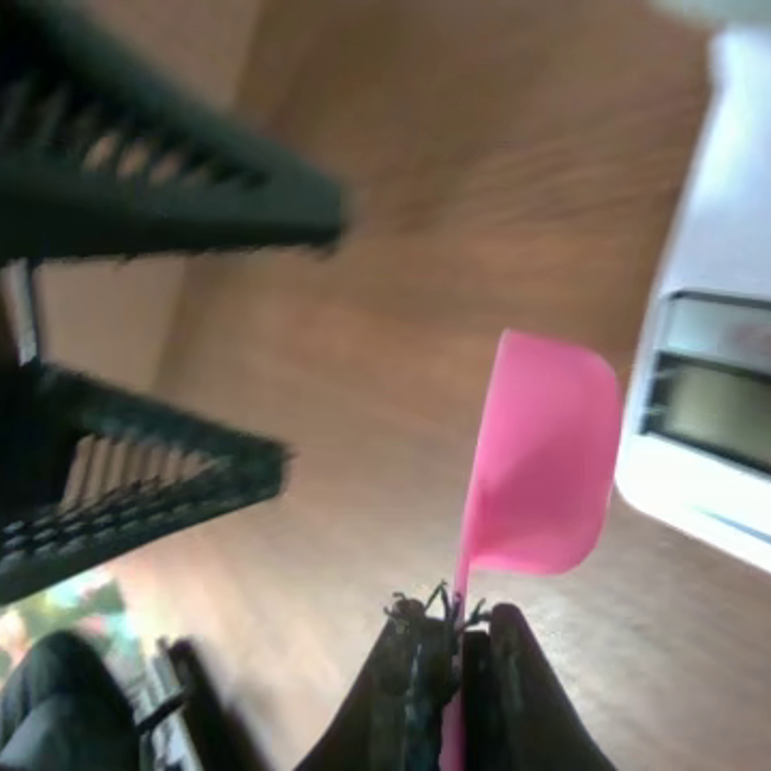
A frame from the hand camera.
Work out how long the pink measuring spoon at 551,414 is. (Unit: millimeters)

41

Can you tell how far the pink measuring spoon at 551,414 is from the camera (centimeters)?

11.9

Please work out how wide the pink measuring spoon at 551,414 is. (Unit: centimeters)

2.3

